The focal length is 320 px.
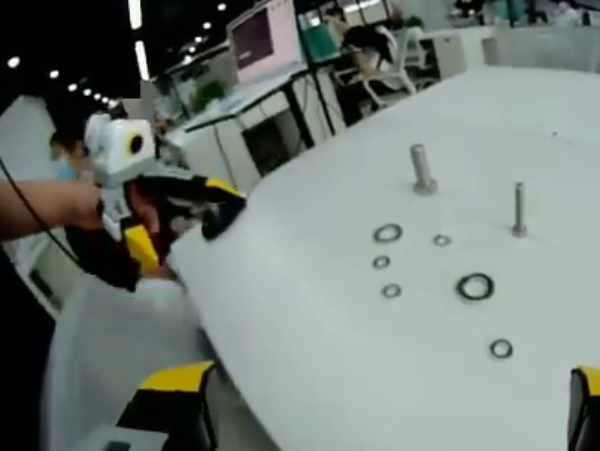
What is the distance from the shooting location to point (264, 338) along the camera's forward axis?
314mm

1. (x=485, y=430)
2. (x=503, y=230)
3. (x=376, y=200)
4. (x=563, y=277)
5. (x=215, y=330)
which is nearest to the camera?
(x=485, y=430)

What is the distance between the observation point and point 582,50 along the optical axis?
1.984 ft

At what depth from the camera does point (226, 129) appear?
86.79 inches

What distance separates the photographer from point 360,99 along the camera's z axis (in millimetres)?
2522

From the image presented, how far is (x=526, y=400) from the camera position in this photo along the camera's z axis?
15.0 centimetres

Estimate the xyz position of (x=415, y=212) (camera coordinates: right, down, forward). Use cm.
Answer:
(14.3, -1.6, 37.6)

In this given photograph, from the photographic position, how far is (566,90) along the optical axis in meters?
0.526

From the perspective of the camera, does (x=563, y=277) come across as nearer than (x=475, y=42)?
Yes

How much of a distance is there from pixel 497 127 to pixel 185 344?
24.12 inches

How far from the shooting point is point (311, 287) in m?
0.348

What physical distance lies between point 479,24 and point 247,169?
302.0cm

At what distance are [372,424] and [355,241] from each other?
225 mm

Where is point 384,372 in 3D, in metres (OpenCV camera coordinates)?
(0.062, 0.117, 0.226)

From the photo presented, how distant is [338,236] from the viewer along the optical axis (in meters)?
0.403

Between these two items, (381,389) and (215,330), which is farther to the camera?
(215,330)

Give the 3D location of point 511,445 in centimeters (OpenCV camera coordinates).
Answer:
(12.4, 14.5, 13.2)

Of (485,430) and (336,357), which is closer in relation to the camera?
(485,430)

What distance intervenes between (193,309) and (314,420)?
0.847 ft

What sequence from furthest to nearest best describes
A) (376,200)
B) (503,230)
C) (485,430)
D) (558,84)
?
1. (558,84)
2. (376,200)
3. (503,230)
4. (485,430)

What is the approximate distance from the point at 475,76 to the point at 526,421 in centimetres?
100.4

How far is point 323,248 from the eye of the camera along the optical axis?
1.296 ft

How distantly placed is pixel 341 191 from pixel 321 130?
207.9cm
